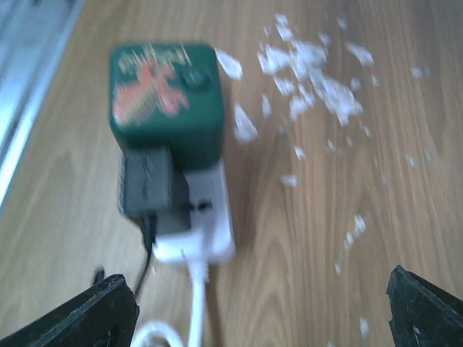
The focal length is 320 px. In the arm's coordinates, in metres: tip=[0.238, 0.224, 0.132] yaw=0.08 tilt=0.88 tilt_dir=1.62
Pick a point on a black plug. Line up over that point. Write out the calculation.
Black plug: at (154, 191)
Spot straight below the gripper: (256, 309)
Gap right in the image ≈ -0.049 m
Gap up in the image ≈ 0.050 m
Image right, in the arm's axes = (cos(yaw), sin(yaw)) = (cos(0.08), sin(0.08)) = (0.997, 0.080)
Image up, in the arm's axes = (-sin(yaw), cos(yaw)) = (-0.080, 0.997)
Move = gap right · image right + gap up · image up = -0.049 · (0.997, 0.080) + 0.050 · (-0.080, 0.997) = (-0.053, 0.046) m
Target = tip + move = (0.238, 0.224) + (-0.053, 0.046) = (0.185, 0.270) m
Distance to move = √((-0.053)² + 0.046²) = 0.070 m
Lined up to begin with (within 0.02 m)? 0.070 ≥ 0.02, so no
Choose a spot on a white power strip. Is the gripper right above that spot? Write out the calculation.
White power strip: at (208, 242)
Spot straight below the gripper: (256, 309)
Gap right in the image ≈ -0.029 m
Gap up in the image ≈ 0.036 m
Image right, in the arm's axes = (cos(yaw), sin(yaw)) = (cos(0.08), sin(0.08)) = (0.997, 0.080)
Image up, in the arm's axes = (-sin(yaw), cos(yaw)) = (-0.080, 0.997)
Move = gap right · image right + gap up · image up = -0.029 · (0.997, 0.080) + 0.036 · (-0.080, 0.997) = (-0.032, 0.034) m
Target = tip + move = (0.238, 0.224) + (-0.032, 0.034) = (0.206, 0.258) m
Distance to move = √((-0.032)² + 0.034²) = 0.047 m
Lined up (within 0.02 m)? 0.047 ≥ 0.02, so no
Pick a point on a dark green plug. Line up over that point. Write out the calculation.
Dark green plug: at (165, 85)
Spot straight below the gripper: (256, 309)
Gap right in the image ≈ -0.047 m
Gap up in the image ≈ 0.102 m
Image right, in the arm's axes = (cos(yaw), sin(yaw)) = (cos(0.08), sin(0.08)) = (0.997, 0.080)
Image up, in the arm's axes = (-sin(yaw), cos(yaw)) = (-0.080, 0.997)
Move = gap right · image right + gap up · image up = -0.047 · (0.997, 0.080) + 0.102 · (-0.080, 0.997) = (-0.055, 0.098) m
Target = tip + move = (0.238, 0.224) + (-0.055, 0.098) = (0.183, 0.322) m
Distance to move = √((-0.055)² + 0.098²) = 0.112 m
Lined up to begin with (within 0.02 m)? 0.112 ≥ 0.02, so no
